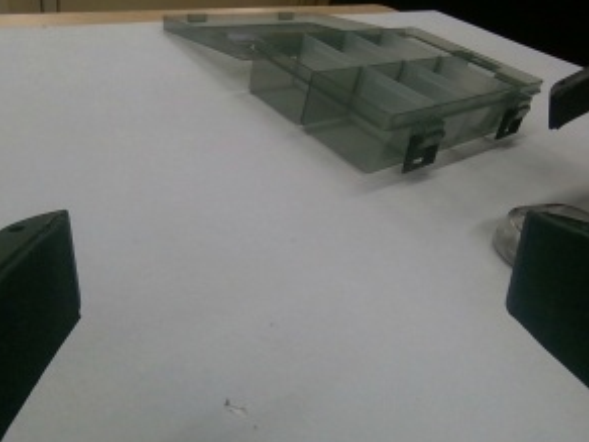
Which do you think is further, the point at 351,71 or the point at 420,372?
the point at 351,71

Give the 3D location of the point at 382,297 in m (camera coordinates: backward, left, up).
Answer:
(-0.199, -0.038, -0.034)

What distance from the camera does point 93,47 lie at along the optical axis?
341 millimetres

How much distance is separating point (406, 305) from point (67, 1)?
1580 millimetres

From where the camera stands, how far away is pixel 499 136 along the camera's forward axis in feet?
1.16

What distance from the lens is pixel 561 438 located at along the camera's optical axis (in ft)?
0.55

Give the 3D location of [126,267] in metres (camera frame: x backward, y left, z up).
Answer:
(-0.176, 0.070, -0.019)

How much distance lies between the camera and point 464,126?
31.8cm

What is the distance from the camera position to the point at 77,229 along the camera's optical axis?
0.609 feet

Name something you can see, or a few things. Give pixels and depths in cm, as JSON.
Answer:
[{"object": "oval case", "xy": [549, 223], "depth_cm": 9.2}, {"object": "box", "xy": [382, 83], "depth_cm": 30.1}]

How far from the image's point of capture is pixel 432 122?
0.28 m

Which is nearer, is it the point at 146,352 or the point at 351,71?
the point at 146,352

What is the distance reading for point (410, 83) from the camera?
1.113 feet

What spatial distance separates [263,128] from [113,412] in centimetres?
20.8

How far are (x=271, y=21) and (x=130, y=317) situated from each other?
42.1 cm

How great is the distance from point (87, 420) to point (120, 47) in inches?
12.49

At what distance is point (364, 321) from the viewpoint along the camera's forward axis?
18.5 centimetres

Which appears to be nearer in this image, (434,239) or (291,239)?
(291,239)
